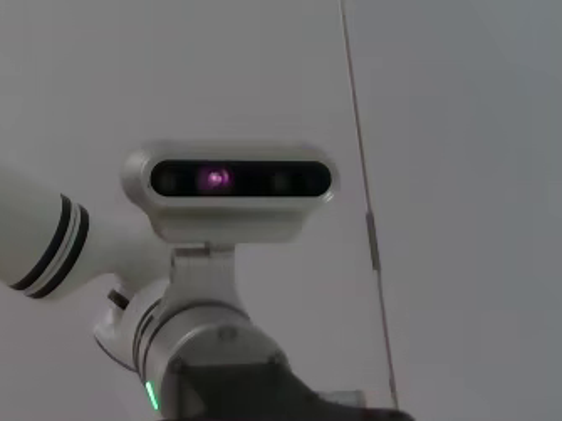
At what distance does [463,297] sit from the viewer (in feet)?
2.580

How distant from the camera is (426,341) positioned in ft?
2.597

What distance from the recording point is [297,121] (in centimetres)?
76.9

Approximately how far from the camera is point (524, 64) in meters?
0.762

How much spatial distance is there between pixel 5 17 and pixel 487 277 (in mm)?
414

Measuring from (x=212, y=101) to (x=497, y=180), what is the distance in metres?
0.221

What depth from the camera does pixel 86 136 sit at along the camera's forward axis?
2.517 feet

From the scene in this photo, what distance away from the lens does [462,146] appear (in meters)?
0.770

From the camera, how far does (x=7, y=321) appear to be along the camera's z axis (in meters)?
0.776

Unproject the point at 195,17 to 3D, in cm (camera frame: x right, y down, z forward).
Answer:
(-6.4, -14.6, 75.9)

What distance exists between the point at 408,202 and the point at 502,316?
0.366 ft

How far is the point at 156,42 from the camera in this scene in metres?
0.760

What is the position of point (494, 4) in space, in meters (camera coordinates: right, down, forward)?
(0.155, -0.151, 0.756)

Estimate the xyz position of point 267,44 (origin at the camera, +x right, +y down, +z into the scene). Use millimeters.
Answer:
(-10, -125, 761)

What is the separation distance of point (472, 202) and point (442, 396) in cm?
15.2

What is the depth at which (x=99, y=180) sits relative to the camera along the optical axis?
771 mm

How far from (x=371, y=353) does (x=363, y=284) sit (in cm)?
5.3

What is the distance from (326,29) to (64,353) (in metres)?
0.318
